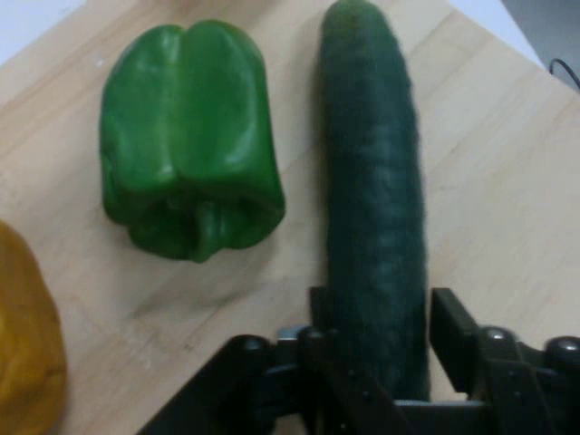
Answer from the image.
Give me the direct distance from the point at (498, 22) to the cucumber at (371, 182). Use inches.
My estimate is 5.8 inches.

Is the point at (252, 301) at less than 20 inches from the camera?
yes

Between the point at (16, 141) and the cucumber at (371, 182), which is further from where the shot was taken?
The farther one is the point at (16, 141).

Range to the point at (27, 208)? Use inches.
Depth: 9.5 inches.

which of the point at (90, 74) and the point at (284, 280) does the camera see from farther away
The point at (90, 74) sits farther back.

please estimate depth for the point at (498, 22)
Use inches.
11.1 inches.

